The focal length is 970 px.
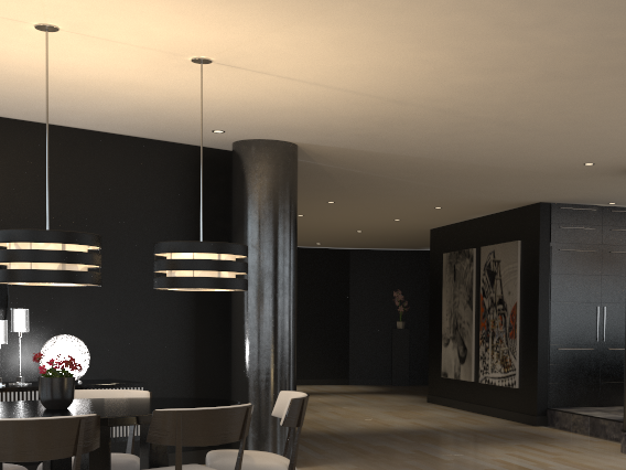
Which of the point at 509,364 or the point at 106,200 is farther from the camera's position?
the point at 509,364

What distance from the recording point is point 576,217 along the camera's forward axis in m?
11.9

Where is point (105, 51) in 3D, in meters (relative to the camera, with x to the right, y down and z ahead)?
(-1.15, -1.01, 5.75)

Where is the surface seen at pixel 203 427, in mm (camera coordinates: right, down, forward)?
(-548, 957, 4837)

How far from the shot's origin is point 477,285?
530 inches

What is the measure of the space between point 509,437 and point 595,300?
243cm

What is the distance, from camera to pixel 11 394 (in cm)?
688

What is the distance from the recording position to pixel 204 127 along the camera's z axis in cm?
782

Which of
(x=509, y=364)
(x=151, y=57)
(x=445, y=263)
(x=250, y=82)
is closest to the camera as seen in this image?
(x=151, y=57)

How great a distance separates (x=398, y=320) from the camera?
1952 cm

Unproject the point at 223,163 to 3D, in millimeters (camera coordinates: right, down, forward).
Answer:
(-771, -603, 8734)

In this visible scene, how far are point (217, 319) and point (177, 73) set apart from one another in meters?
2.94

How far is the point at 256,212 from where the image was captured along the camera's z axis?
322 inches

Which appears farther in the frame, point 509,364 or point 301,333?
point 301,333

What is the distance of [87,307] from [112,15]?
3.33 meters

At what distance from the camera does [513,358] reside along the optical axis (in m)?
12.2

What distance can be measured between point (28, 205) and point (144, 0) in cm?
327

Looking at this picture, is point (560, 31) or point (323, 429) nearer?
point (560, 31)

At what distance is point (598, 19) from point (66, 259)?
2.89 metres

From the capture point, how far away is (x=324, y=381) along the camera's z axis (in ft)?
63.4

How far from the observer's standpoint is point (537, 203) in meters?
11.8

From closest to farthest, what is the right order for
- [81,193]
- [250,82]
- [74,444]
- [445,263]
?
[74,444], [250,82], [81,193], [445,263]

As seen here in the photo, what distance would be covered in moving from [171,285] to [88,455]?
1.07 meters
